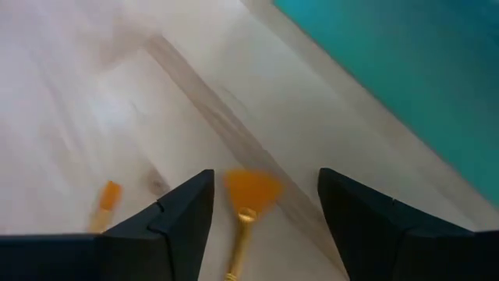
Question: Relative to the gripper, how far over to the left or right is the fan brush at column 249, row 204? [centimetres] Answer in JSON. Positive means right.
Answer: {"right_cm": -1.0}

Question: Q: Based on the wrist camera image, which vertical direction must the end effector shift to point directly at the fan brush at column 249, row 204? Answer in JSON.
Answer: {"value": "down"}

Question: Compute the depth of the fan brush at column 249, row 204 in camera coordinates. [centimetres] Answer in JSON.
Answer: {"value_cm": 11.1}

